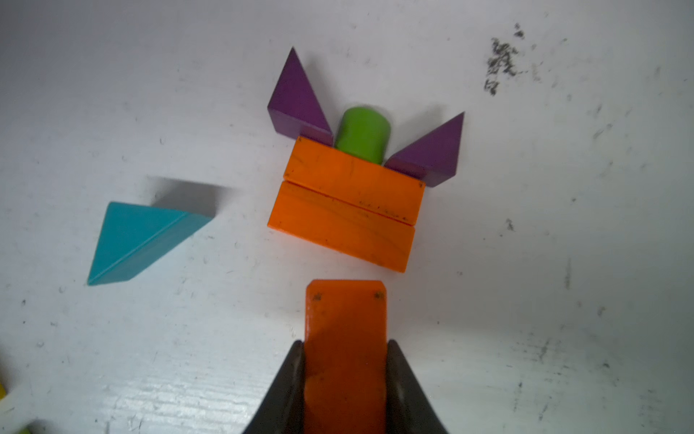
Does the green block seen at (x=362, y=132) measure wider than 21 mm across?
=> yes
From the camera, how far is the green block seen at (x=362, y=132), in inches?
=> Approximately 6.3 in.
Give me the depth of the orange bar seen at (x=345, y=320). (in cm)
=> Somewhere near 8.5 cm.
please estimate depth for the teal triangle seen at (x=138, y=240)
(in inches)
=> 4.9 in from the camera.
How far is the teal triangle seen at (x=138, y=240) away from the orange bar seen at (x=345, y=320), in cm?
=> It's about 11.5 cm.
